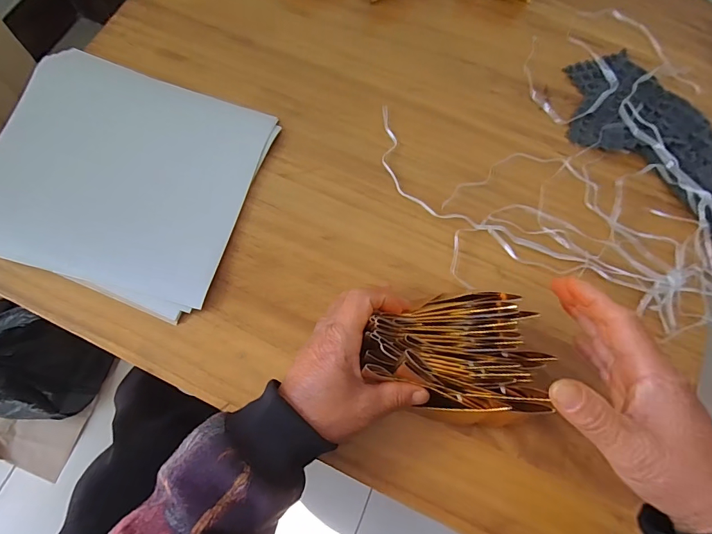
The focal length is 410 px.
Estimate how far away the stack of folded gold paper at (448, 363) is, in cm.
30.3
